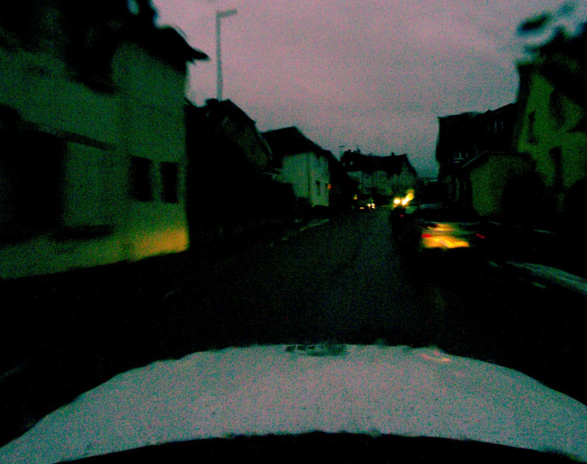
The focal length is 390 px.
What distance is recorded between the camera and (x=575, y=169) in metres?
13.3

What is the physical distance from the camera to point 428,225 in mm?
9181

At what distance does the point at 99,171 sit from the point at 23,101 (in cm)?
199

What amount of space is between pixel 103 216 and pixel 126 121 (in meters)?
2.24

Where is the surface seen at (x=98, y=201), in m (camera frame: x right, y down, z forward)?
(-3.96, -0.64, 8.07)

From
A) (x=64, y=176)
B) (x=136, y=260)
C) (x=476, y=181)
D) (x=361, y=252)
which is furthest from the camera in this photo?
(x=476, y=181)

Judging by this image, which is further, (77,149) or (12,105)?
(77,149)

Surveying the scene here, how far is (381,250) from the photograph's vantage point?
39.9 feet

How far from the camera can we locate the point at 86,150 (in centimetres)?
774

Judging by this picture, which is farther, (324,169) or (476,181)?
(324,169)

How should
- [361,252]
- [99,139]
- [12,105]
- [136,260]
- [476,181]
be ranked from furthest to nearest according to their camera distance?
[476,181] → [361,252] → [136,260] → [99,139] → [12,105]

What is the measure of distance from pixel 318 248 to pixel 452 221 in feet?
15.1

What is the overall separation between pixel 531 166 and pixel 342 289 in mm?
17028

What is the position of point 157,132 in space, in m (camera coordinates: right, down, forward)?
(-3.50, -2.54, 10.02)

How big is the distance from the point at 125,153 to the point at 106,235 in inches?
73.4

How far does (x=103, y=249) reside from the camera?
824 cm

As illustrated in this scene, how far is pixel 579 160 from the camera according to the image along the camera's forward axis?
12826mm

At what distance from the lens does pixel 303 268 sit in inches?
355

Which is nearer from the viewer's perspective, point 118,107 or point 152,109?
point 118,107

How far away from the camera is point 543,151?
16.8 metres

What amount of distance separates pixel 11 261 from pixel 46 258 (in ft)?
2.09

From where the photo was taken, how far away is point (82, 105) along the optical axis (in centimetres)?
756

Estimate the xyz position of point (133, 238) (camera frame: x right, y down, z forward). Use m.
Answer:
(-3.66, 0.14, 9.16)
